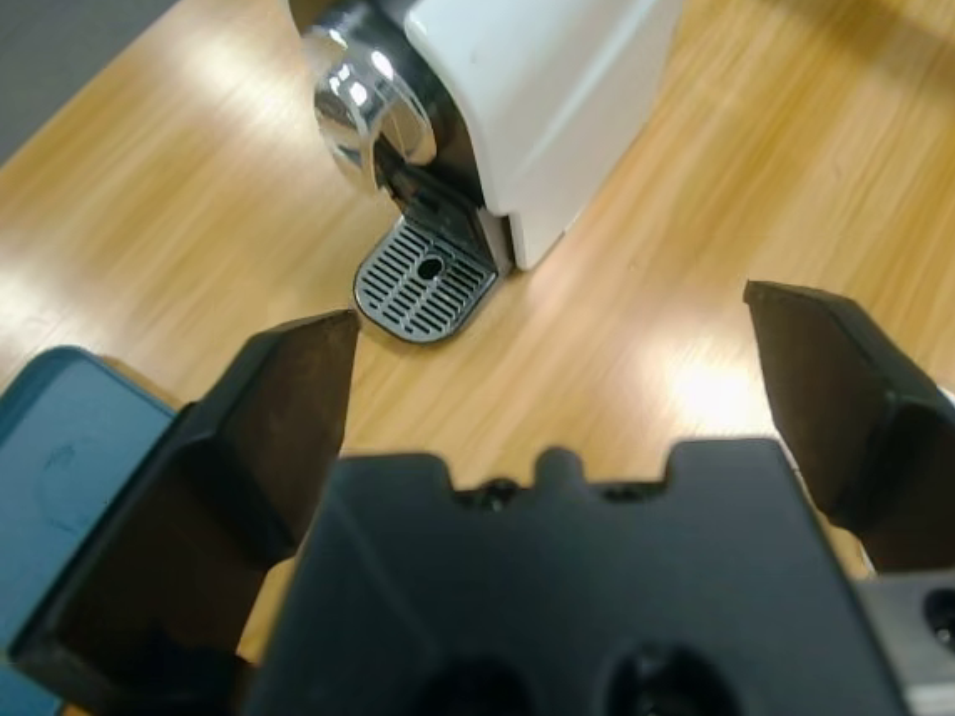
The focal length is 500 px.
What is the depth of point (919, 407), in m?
0.071
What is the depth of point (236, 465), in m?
0.075
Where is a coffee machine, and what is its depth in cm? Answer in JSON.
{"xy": [489, 49], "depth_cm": 18.6}
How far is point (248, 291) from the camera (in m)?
0.367
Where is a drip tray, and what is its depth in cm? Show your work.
Location: (418, 286)
Edge pixels: (371, 252), (469, 317)
Span in the image = sqrt((469 - 371)^2 + (317 - 252)^2) = 118 px
True span: about 8.4 cm
Distance from the camera = focal length * true span / span in the image = 500 * 8.4 / 118 = 35.6 cm
